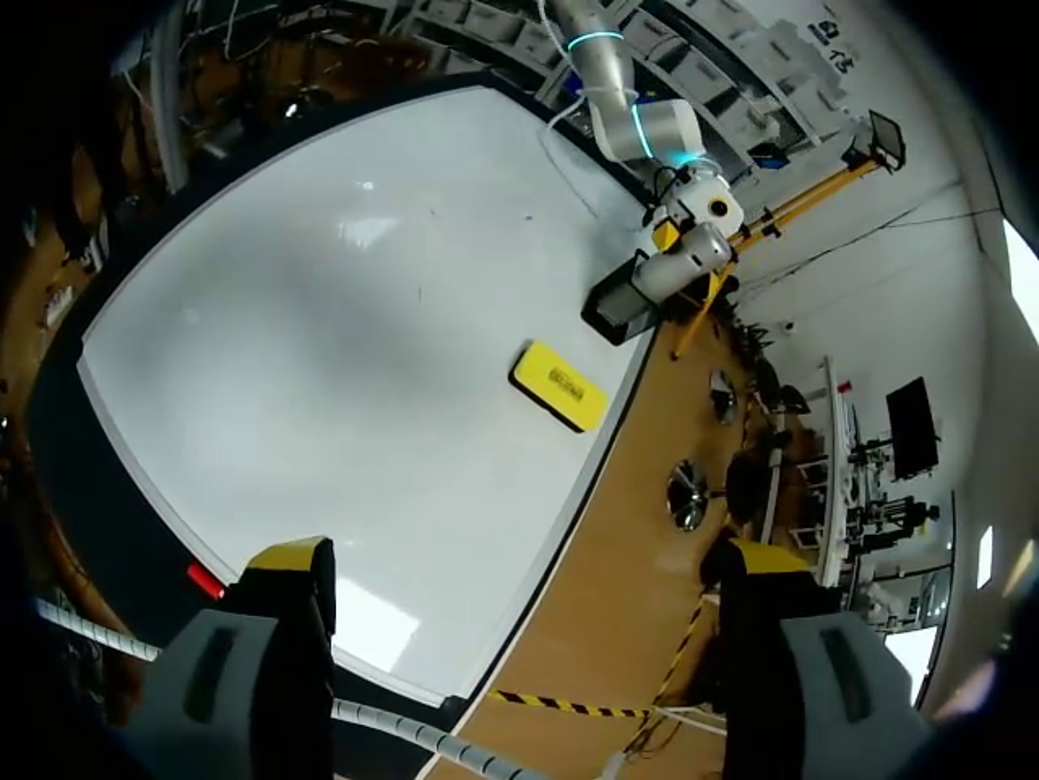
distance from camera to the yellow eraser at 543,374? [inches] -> 14.1in
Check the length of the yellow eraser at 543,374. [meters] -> 0.112m
